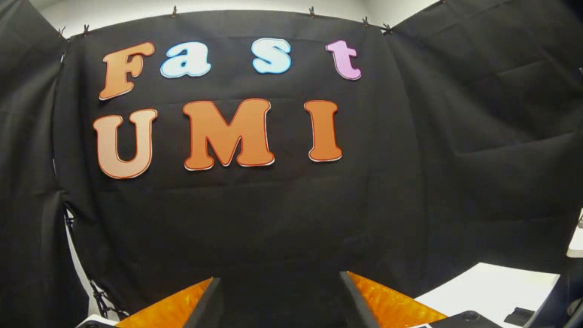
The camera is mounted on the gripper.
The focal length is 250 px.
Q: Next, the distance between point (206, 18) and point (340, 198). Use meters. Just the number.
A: 1.38
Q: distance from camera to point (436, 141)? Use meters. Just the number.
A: 1.28
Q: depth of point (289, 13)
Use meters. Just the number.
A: 1.28
